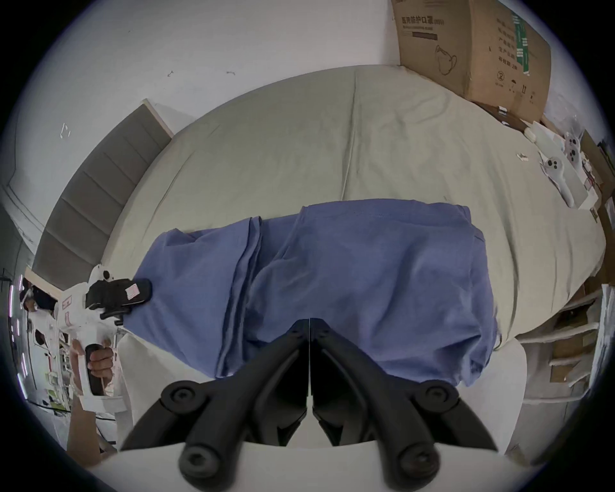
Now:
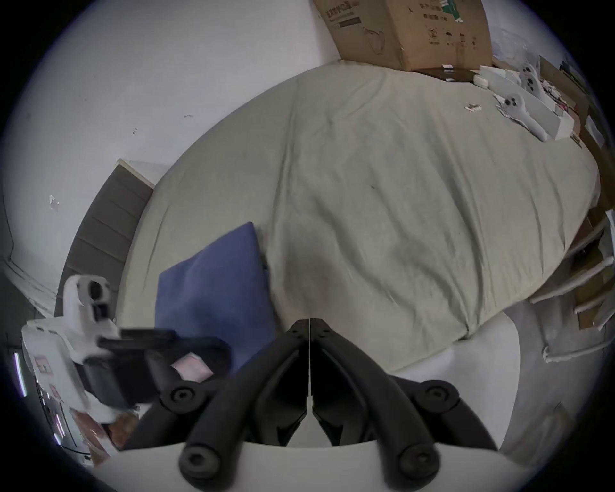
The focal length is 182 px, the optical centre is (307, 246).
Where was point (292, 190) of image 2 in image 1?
[364, 173]
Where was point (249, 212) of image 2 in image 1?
[307, 181]
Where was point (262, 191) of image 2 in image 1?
[325, 164]
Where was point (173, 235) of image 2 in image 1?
[194, 185]
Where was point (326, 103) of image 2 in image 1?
[393, 102]
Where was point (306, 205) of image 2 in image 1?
[380, 193]
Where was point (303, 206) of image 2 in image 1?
[377, 193]
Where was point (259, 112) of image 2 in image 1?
[314, 88]
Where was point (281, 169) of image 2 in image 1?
[348, 149]
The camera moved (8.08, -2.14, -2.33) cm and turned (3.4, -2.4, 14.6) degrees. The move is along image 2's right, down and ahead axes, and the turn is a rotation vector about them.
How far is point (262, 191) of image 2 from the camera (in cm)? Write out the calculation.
Same point in image 1: (325, 164)
Lens distortion: small
Without the rotation = (325, 164) rotated by (-3.4, 2.4, -14.6) degrees = (313, 174)
Shift in x = 313 - 262 = 51 px
Pixels from centre = 313 - 307 = 6 px
Depth = (focal length * move right - pixels from centre * move ahead) / shift = (182 * 8.08 - 6 * (-2.33)) / 51 = (1470.56 - (-13.98)) / 51 = 1484.54 / 51 = 29.1 cm
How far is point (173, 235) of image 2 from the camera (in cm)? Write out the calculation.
Same point in image 1: (194, 185)
Lens distortion: too large to triangulate
Estimated depth ≈ 38.4 cm
